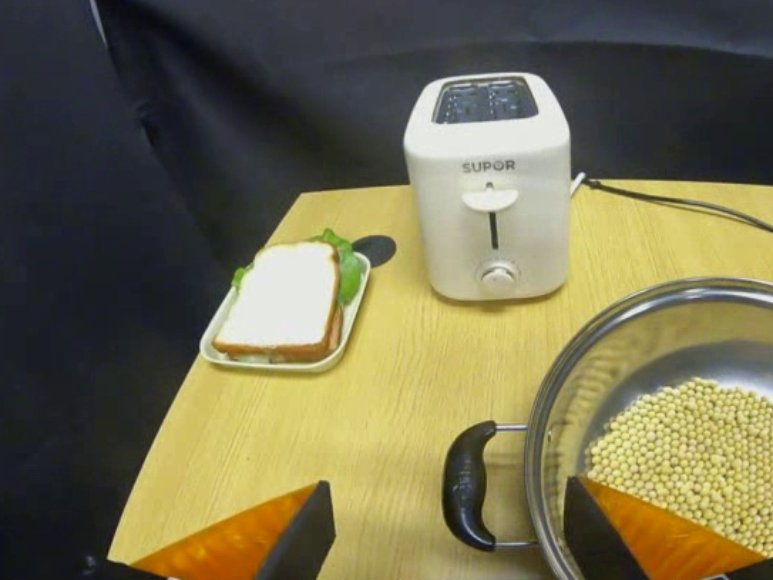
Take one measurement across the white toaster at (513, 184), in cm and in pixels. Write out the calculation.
Physical span: about 10.8 cm
Edges: (413, 192), (569, 181)
Span in pixels = sqrt((569 - 413)^2 + (192 - 181)^2) = 156 px
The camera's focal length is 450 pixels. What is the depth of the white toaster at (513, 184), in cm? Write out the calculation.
Distance = focal length * physical span / span in pixels = 450 * 10.8 / 156 = 31.2 cm
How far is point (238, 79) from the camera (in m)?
0.487
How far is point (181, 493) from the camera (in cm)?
26.1
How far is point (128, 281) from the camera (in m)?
0.536
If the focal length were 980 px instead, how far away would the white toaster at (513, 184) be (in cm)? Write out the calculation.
Distance = focal length * physical span / span in pixels = 980 * 10.8 / 156 = 67.8 cm
